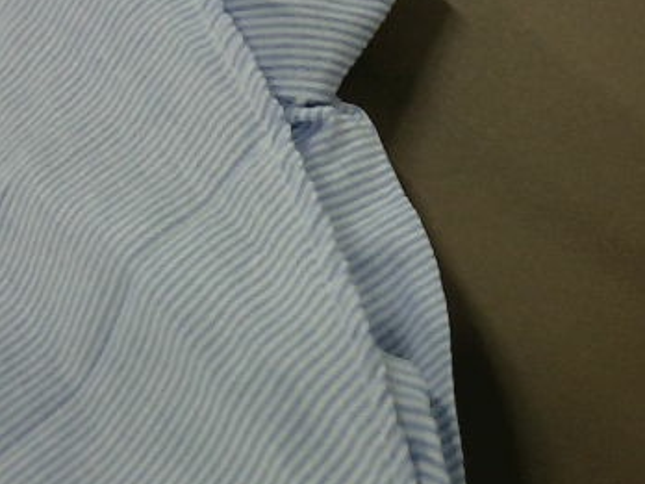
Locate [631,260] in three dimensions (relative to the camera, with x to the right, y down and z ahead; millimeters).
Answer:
(72, 4, 195)

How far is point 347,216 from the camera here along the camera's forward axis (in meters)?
0.208

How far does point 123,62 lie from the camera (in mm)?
228

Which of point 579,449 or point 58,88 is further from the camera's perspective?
point 58,88

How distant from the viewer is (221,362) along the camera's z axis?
0.654ft

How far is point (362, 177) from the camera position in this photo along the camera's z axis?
0.211m

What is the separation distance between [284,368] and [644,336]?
0.270ft

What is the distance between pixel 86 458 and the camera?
8.70 inches

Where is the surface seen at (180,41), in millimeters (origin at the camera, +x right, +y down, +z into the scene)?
(-35, -50, 219)

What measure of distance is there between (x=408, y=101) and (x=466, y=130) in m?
0.017

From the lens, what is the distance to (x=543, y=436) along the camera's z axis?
196 millimetres

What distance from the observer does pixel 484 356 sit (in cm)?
20.3

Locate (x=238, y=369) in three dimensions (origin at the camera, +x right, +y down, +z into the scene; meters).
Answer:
(-0.019, 0.029, 0.196)

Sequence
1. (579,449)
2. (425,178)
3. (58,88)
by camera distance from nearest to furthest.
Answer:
(579,449), (425,178), (58,88)

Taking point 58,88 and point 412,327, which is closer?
point 412,327

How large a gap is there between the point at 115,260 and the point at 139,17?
63 mm

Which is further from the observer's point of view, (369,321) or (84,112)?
(84,112)

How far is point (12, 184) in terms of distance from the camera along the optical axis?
0.784 ft

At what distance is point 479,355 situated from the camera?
20.4 cm

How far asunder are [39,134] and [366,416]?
124 mm

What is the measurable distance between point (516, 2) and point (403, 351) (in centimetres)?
9.2

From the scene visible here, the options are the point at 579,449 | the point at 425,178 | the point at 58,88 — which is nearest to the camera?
the point at 579,449
